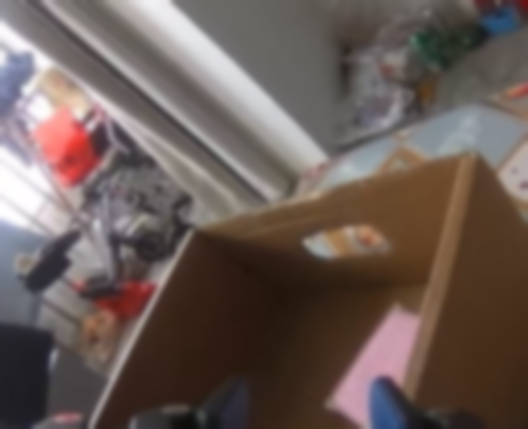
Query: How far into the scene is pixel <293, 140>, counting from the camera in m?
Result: 1.65 metres
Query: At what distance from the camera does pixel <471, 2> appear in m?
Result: 1.55 metres
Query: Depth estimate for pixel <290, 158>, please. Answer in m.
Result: 1.72 metres
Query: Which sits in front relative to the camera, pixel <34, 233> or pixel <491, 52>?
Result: pixel <491, 52>
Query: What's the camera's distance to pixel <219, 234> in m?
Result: 0.45 metres
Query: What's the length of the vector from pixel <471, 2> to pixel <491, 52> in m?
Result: 0.27 metres
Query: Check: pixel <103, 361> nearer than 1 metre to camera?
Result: no
